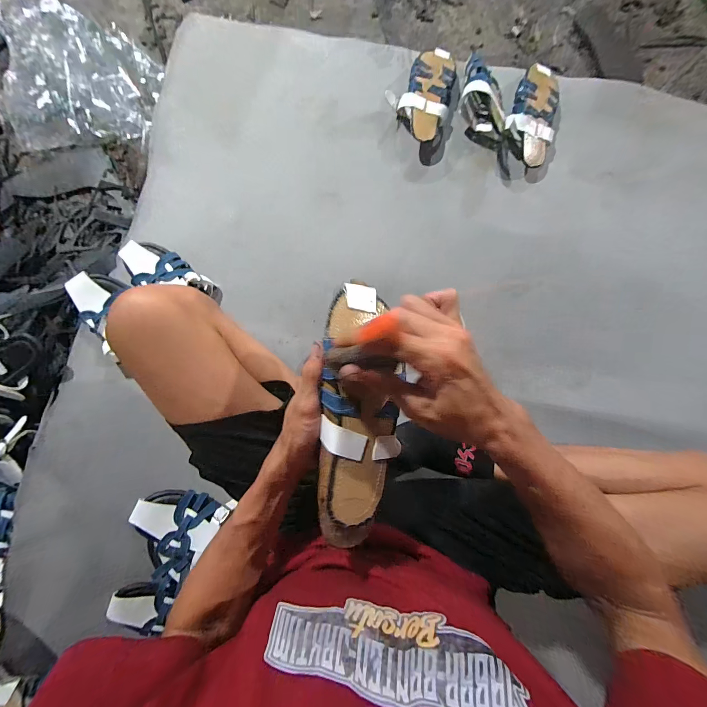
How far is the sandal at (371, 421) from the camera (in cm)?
30.8
